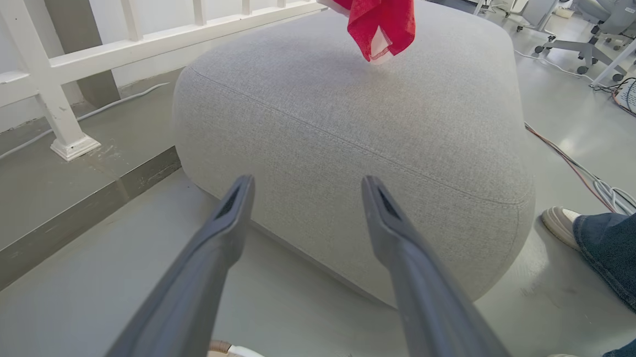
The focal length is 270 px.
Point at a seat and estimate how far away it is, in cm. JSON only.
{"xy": [359, 128], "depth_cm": 32.9}
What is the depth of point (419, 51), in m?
0.474
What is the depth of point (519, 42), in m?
2.524
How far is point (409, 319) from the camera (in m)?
0.068
